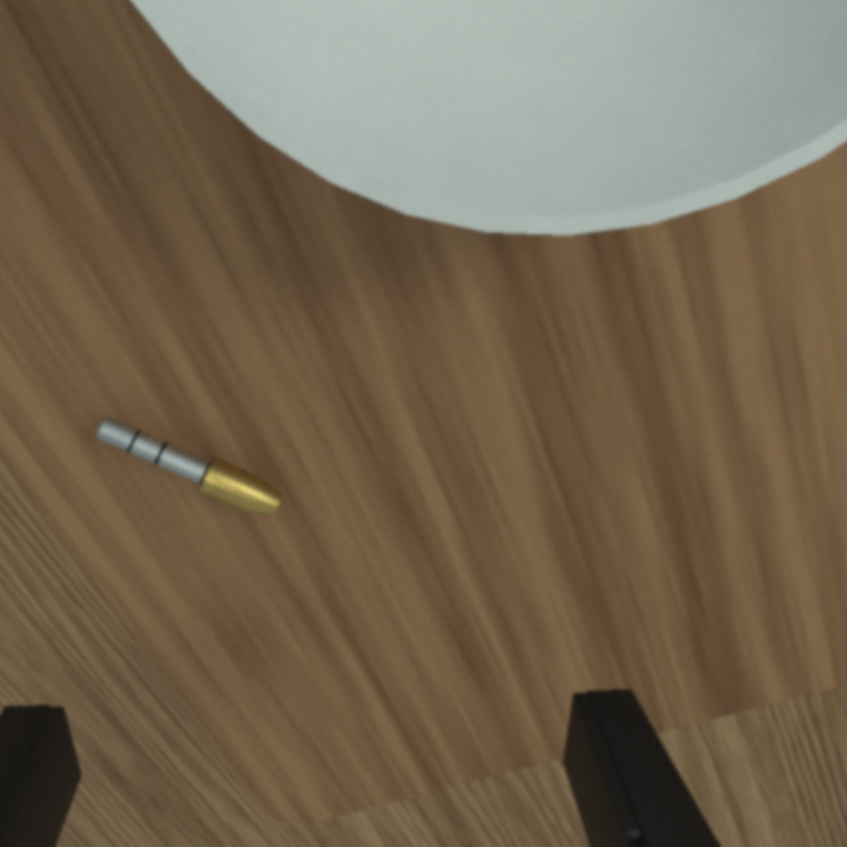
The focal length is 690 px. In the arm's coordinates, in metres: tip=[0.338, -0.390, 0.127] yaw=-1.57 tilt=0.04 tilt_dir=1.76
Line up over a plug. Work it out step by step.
Plug: at (195, 467)
Spot straight below the gripper: (341, 479)
Error right in the picture ≈ -0.038 m
Error up in the picture ≈ 0.009 m
Picture right, in the arm's axes = (cos(yaw), sin(yaw)) = (cos(-1.57), sin(-1.57)) = (0.001, -1.000)
Picture up, in the arm's axes = (-sin(yaw), cos(yaw)) = (1.000, 0.001)
Move = error right × picture right + error up × picture up = -0.038 × (0.001, -1.000) + 0.009 × (1.000, 0.001) = (0.009, 0.038) m
New position = tip + move = (0.338, -0.390) + (0.009, 0.038) = (0.347, -0.352) m
Distance to move = √(0.009² + 0.038²) = 0.039 m
Lined up to begin with (within 0.02 m)? 0.039 ≥ 0.02, so no
